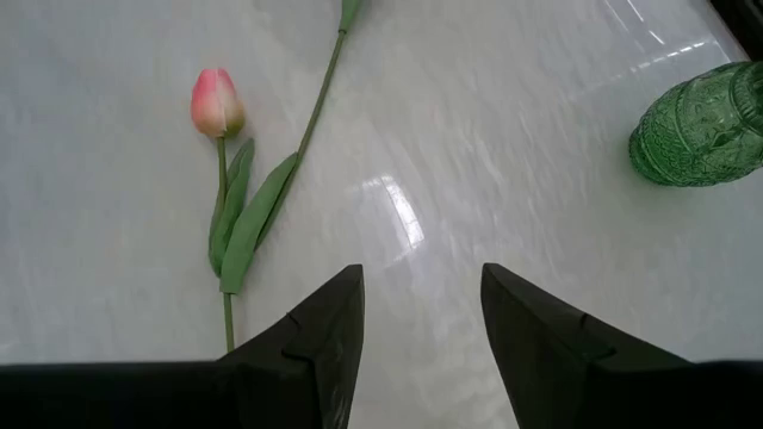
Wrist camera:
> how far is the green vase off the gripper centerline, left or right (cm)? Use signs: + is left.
-18.2
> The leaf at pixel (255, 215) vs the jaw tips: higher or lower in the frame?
higher
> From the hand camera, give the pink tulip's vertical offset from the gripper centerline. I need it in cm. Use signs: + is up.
+3.8
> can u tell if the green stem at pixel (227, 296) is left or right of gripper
left
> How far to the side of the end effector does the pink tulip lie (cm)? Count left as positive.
+11.8
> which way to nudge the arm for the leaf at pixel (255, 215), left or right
left
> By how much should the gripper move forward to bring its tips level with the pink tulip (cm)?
15.9
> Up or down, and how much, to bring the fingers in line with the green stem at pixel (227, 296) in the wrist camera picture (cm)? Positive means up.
-7.5
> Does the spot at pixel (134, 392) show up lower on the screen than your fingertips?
yes
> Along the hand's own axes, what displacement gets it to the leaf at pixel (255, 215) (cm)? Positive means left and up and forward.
[+9.4, -3.1, +13.8]
